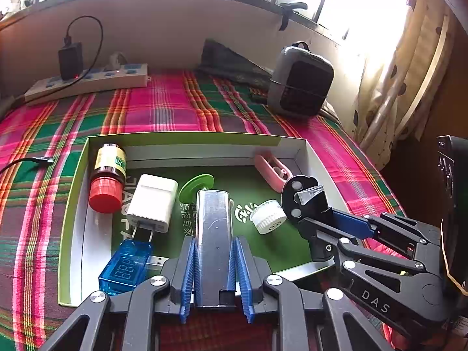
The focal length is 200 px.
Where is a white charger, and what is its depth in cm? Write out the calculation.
Location: (152, 202)
Endpoints: (145, 229), (158, 176)
Apparent size = √((158 - 145)² + (229 - 176)²) = 55 px
Physical size ≈ 4.4 cm
Distance = focal length · physical size / apparent size = 200 · 4.4 / 55 = 16.0 cm
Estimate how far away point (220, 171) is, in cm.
20.9
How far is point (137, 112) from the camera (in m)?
0.25
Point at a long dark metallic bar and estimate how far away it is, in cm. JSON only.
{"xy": [213, 230], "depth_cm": 11.6}
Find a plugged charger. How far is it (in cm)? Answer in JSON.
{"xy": [70, 61], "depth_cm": 23.5}
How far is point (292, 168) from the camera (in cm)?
23.6
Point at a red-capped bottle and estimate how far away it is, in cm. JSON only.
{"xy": [106, 178], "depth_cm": 14.1}
